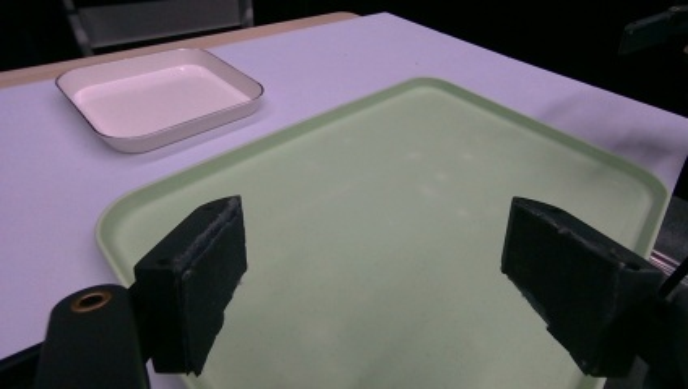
### Find the distance between pixel <664, 226> and the camera. A rough figure will do.
Roughly 279 millimeters.

### Find the distance between pixel <661, 200> and the camera. A rough figure will do.
Roughly 287 millimeters.

### Find the distance between pixel <200, 21> and the camera. A rough figure will do.
Roughly 1681 millimeters.

### Find the distance between pixel <20, 88> and the camera. A rough figure will do.
Roughly 348 millimeters.

